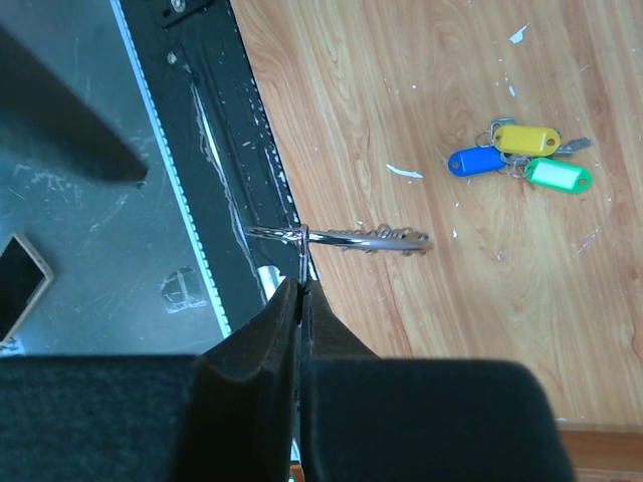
[request] Someone sees this photo directly on a screen. Which half, right or left, should they look at to find the blue-tagged key at (472, 161)?
[reply] Right.
[request] Moving sideways, through which edge could the blue-tagged key at (472, 161) leave the frame after the shorter trip: left or right?
[reply] Right.
